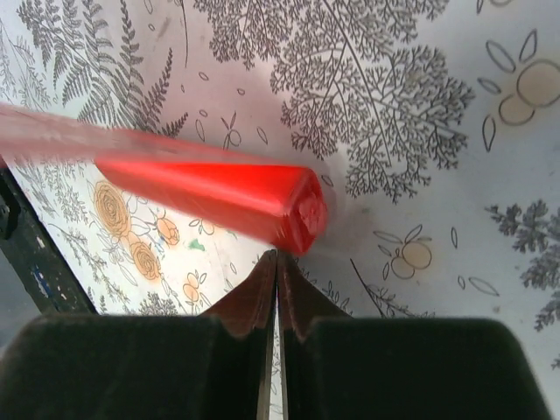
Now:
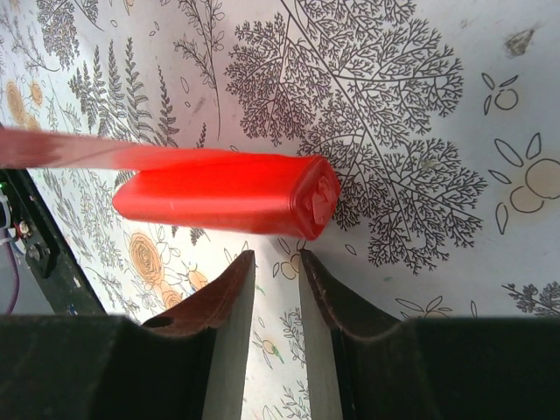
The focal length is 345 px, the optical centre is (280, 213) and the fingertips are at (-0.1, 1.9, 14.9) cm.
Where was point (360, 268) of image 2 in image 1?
[336, 200]
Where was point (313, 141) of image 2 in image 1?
[289, 60]
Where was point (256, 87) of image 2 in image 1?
[227, 0]
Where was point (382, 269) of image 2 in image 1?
[360, 199]
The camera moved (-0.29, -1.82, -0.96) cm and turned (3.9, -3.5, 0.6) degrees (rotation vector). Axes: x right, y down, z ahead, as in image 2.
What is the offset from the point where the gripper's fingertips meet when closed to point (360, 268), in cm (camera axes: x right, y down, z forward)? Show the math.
Match in image 1: (336, 200)
Lens distortion: small
Without the rotation = (336, 200) rotated by (-3.9, 3.5, -0.6) degrees = (358, 223)
Shift in y = 223 − 268 = -45 px
Pixels from centre = 223 − 213 = 10 px
Depth = (focal length × move down − pixels from centre × move ahead) / shift = (345 × (-1.82) − 10 × (-0.96)) / (-45) = (-627.9 − (-9.6)) / (-45) = -618.3 / (-45) = 13.7 cm
Right of the camera = (x − centre x) × depth / focal length = (360 − 280) × 13.7 / 345 = 3.2 cm
Down from the camera = (y − centre y) × depth / focal length = (268 − 213) × 13.7 / 345 = 2.2 cm
From the fingertips = (right, down, depth) − fingertips = (3.2, 2.2, 13.7) − (-0.1, 1.9, 14.9) = (3.3, 0.3, -1.2) cm
Would the fingertips close on that exact spot? maybe
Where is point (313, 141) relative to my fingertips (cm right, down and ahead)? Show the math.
Match in image 1: (289, 60)
Lens distortion: small
Without the rotation = (289, 60) rotated by (-3.9, 3.5, -0.6) degrees = (308, 87)
Shift in y = 87 − 141 = -54 px
Pixels from centre = 87 − 213 = -126 px
Depth = (focal length × move down − pixels from centre × move ahead) / shift = (345 × (-1.82) − (-126) × (-0.96)) / (-54) = (-627.9 − 120.96) / (-54) = -748.86 / (-54) = 13.9 cm
Right of the camera = (x − centre x) × depth / focal length = (313 − 280) × 13.9 / 345 = 1.3 cm
Down from the camera = (y − centre y) × depth / focal length = (141 − 213) × 13.9 / 345 = -2.9 cm
From the fingertips = (right, down, depth) − fingertips = (1.3, -2.9, 13.9) − (-0.1, 1.9, 14.9) = (1.4, -4.8, -1.0) cm
Would the fingertips close on that exact spot? no
